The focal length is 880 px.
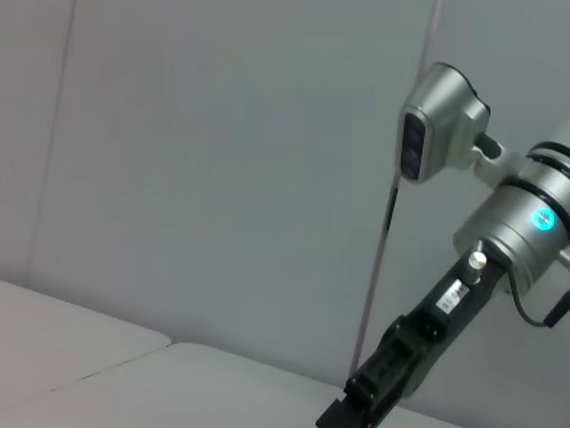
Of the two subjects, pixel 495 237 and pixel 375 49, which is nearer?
pixel 495 237

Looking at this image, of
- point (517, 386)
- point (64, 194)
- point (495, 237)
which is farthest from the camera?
point (64, 194)

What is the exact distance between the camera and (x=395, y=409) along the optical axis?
0.786 metres

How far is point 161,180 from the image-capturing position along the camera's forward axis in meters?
0.885

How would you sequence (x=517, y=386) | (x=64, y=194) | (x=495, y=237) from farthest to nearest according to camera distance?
(x=64, y=194), (x=517, y=386), (x=495, y=237)

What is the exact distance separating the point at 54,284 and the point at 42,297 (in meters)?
0.024

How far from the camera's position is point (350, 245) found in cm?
81.6

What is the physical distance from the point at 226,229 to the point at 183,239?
0.049 m

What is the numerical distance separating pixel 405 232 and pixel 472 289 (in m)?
0.295

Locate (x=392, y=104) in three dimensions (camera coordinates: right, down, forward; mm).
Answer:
(98, -99, 799)

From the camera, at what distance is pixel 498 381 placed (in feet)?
2.541

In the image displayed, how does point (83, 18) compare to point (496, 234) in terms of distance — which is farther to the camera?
point (83, 18)

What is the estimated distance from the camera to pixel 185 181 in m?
0.876

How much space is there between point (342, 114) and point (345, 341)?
212 millimetres

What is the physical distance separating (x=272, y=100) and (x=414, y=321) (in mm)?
384

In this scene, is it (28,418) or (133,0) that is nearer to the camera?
(28,418)

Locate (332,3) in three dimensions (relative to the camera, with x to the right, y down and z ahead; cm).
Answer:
(4.4, -19.6, 81.8)

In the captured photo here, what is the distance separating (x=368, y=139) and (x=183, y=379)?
10.70 inches

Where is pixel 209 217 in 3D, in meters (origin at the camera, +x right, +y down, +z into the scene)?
(-0.075, 0.004, 0.867)

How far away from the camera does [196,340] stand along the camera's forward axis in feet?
2.861

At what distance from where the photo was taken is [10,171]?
943 millimetres

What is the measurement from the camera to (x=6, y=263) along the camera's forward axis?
948 mm

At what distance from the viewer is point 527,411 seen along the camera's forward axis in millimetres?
769
